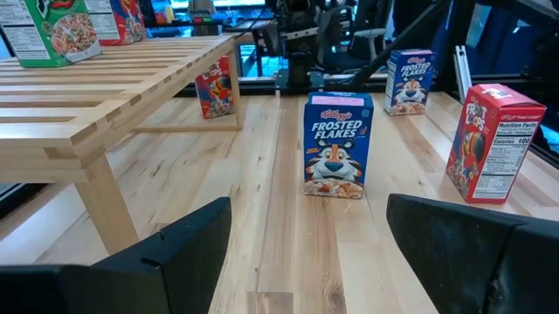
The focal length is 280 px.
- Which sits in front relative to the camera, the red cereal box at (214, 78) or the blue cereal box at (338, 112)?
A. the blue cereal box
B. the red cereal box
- A
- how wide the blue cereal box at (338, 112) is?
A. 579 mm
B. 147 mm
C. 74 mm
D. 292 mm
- C
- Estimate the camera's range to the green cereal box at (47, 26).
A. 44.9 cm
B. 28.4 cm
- B
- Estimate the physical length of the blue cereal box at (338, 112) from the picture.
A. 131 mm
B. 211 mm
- A
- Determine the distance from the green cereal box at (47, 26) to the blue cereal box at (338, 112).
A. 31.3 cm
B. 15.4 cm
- A
